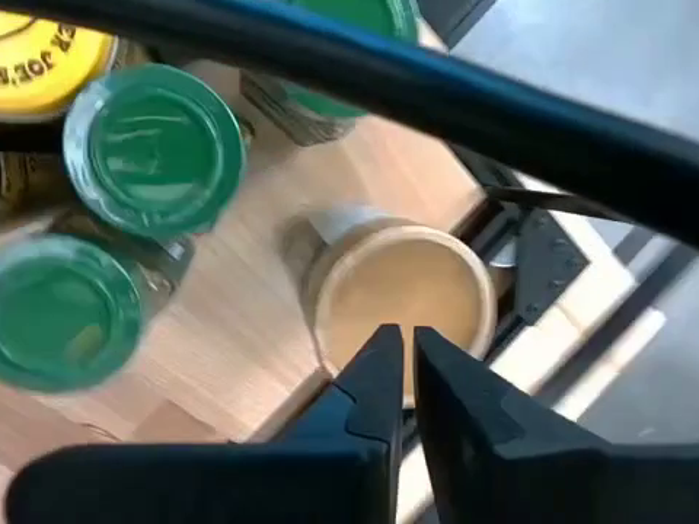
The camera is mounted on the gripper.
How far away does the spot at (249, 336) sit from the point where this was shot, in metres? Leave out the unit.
0.253
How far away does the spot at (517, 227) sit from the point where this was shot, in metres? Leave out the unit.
0.298
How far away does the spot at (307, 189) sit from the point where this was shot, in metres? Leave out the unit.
0.244
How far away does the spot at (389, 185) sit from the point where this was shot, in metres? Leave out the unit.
0.255
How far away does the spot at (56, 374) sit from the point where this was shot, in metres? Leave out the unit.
0.129
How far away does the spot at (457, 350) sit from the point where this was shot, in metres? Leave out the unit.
0.089
